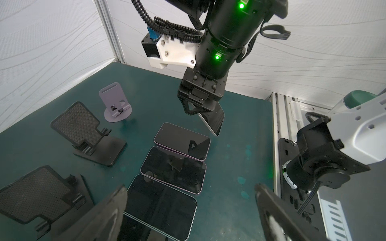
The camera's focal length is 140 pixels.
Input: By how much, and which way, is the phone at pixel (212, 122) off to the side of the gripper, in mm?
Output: Right 54 millimeters
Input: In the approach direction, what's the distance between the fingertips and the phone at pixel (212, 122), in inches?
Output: 7.9 inches
